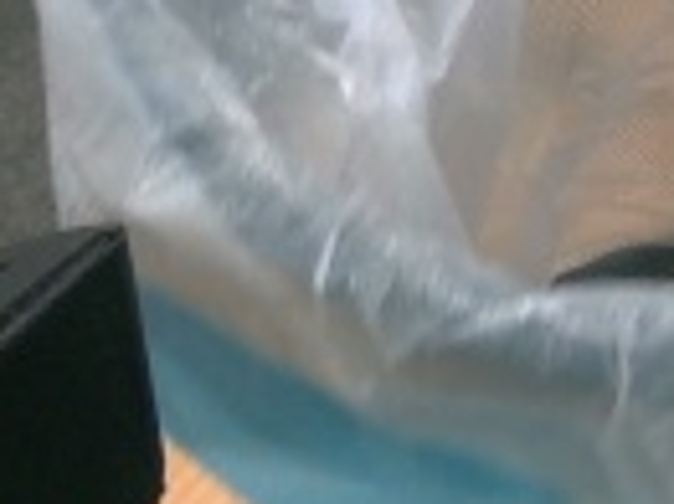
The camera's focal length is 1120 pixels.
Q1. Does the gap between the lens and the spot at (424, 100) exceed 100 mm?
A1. Yes

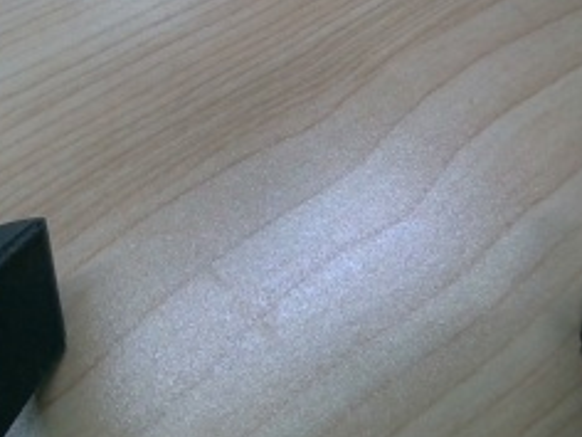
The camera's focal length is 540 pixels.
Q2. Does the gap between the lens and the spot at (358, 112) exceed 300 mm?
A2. No

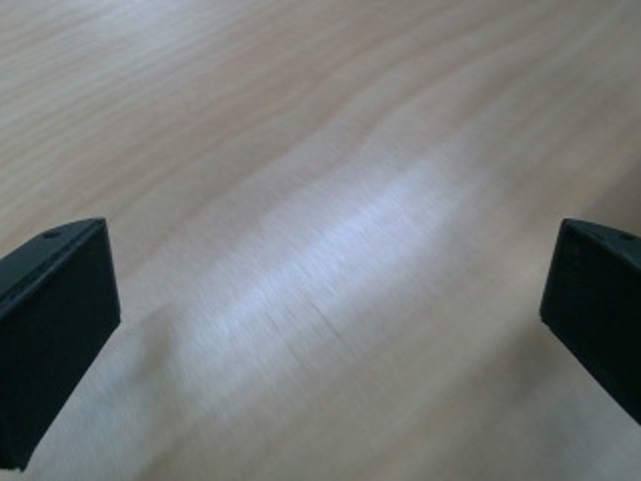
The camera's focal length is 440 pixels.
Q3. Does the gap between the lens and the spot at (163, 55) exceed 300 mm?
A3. No

